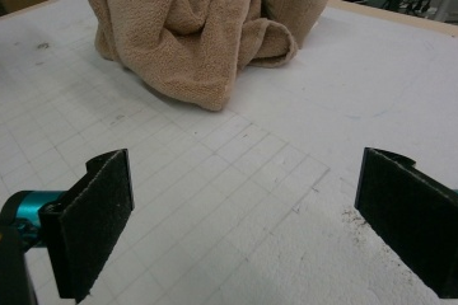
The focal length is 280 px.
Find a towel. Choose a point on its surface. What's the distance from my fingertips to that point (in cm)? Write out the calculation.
Where the fingertips would meet: at (236, 168), depth ≈ 11.2 cm
Towel: at (200, 43), depth ≈ 27.8 cm
Ahead = object depth - fingertip depth = 27.8 - 11.2 = 16.6 cm
Right of the fingertips ≈ -2.3 cm
Down from the fingertips ≈ -11.6 cm
Total distance = √(ahead² + right² + down²) = √(16.6² + (-2.3)² + (-11.6)²) = 20.4 cm
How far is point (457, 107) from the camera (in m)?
0.242
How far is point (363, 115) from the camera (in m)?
0.247
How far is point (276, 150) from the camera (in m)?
0.227
